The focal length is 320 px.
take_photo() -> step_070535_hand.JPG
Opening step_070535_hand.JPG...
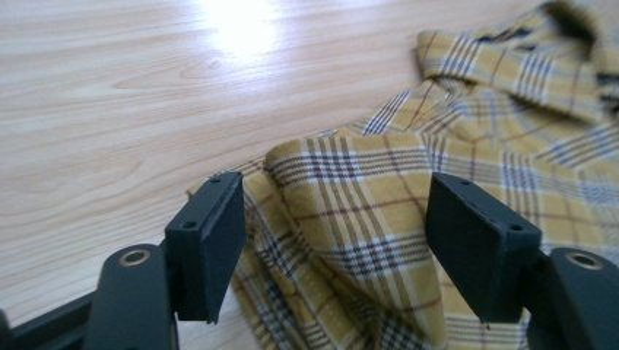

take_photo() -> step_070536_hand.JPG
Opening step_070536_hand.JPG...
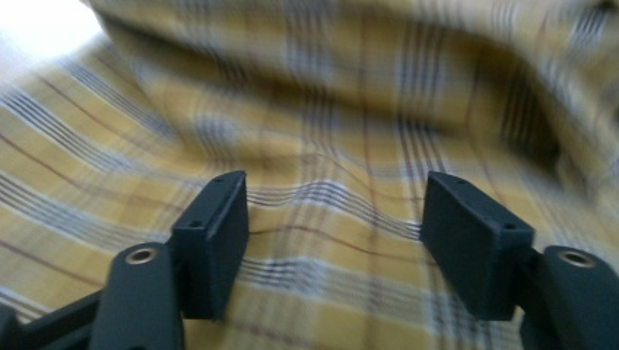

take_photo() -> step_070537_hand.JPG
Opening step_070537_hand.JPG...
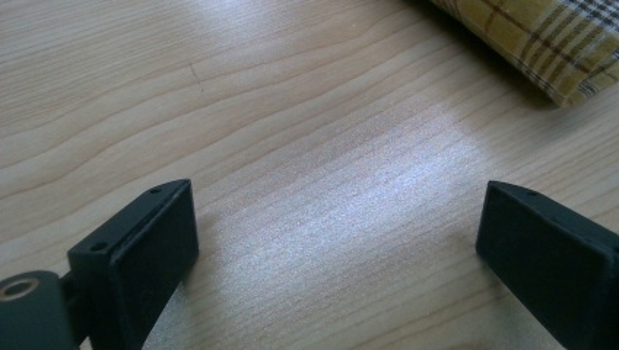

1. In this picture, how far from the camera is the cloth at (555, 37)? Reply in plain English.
The depth of the cloth at (555, 37) is 10.7 cm.
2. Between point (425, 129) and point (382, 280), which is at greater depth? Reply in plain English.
Of the two, point (425, 129) and point (382, 280), the farther is point (425, 129).
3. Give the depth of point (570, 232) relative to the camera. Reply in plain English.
In this image, the depth of point (570, 232) is roughly 6.0 cm.
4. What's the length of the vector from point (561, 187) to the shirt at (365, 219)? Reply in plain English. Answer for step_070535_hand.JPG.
Measured point to point, point (561, 187) and the shirt at (365, 219) are 15.3 cm apart.
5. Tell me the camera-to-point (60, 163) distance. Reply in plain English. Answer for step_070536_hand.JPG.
The z-distance from the camera to point (60, 163) is 14.7 cm.
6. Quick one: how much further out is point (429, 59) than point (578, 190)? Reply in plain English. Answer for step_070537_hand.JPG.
The front-to-back separation from point (578, 190) back to point (429, 59) is 2.8 cm.
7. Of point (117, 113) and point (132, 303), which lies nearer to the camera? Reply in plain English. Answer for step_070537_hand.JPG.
Out of point (117, 113) and point (132, 303), closest to the camera is point (132, 303).
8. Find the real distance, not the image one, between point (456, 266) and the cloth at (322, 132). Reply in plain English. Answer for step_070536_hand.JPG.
The vector from point (456, 266) to the cloth at (322, 132) has a length of 10.7 cm.
